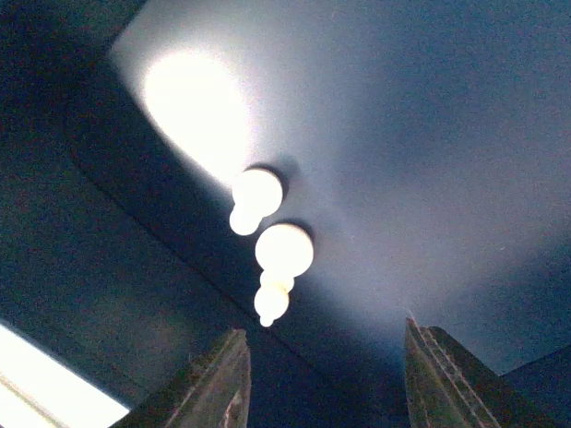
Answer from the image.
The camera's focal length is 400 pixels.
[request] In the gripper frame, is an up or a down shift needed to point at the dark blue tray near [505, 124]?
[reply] up
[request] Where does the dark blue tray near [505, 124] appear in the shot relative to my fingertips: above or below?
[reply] above
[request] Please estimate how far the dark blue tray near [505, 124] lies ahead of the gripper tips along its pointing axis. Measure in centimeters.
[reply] 5 cm
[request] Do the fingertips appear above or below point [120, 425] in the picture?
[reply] above
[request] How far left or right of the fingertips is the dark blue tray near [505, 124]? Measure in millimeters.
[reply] 50 mm right
